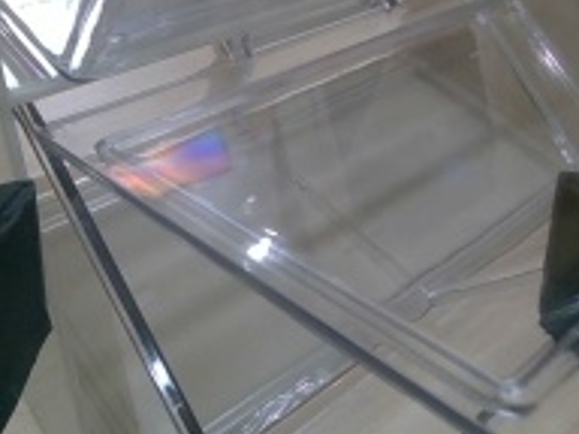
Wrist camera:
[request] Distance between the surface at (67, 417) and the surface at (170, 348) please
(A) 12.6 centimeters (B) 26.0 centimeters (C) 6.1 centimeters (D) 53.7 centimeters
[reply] (C)
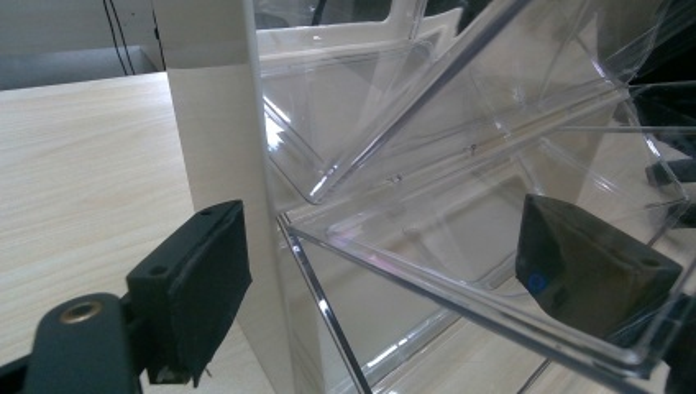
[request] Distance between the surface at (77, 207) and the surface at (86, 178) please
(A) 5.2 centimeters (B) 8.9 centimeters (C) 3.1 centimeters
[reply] (C)
